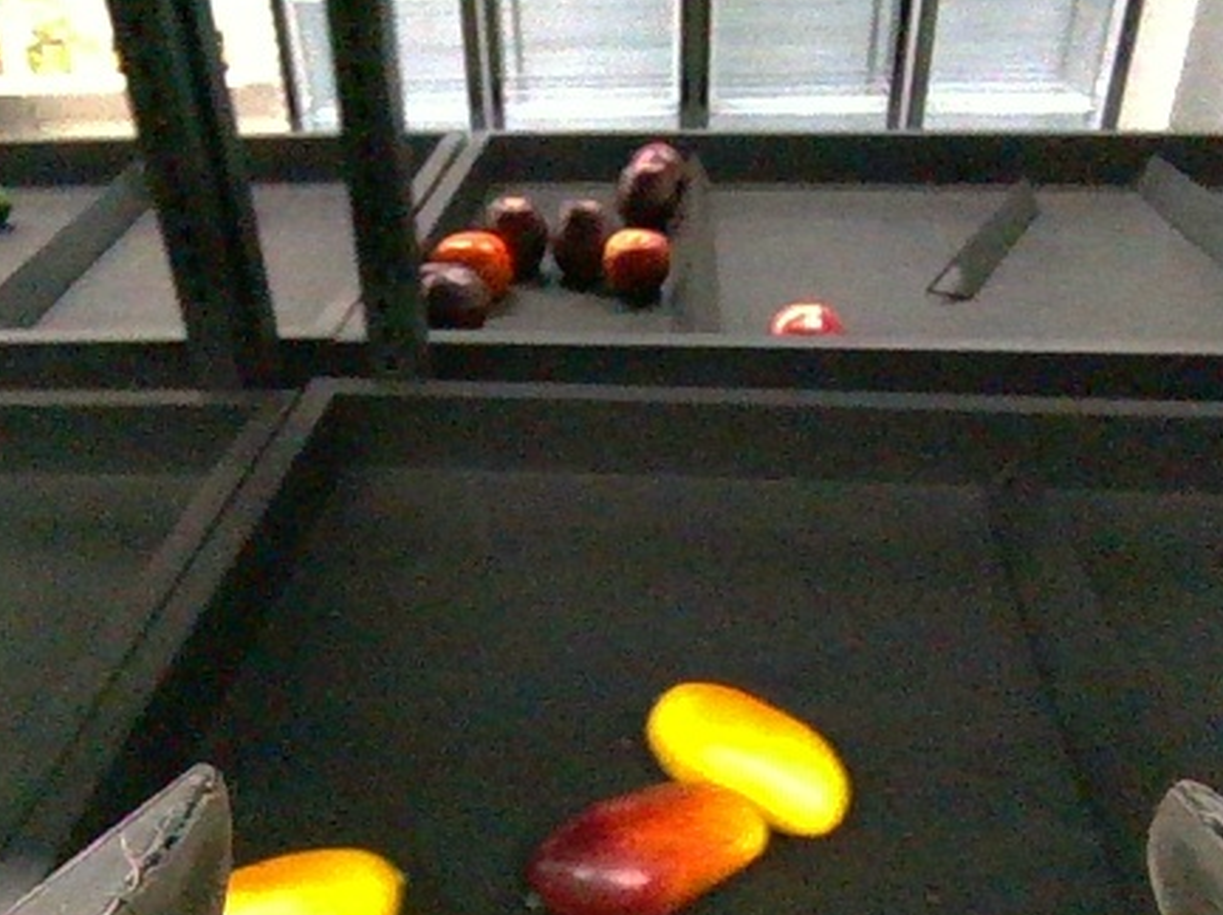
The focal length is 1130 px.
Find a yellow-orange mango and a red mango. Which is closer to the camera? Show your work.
Yellow-orange mango: at (744, 758), depth ≈ 60.2 cm
Red mango: at (651, 851), depth ≈ 54.1 cm
Compare the depths: 54.1 < 60.2
Answer: red mango
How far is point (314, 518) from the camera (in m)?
0.867
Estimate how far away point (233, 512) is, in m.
0.782
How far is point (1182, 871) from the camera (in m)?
0.096
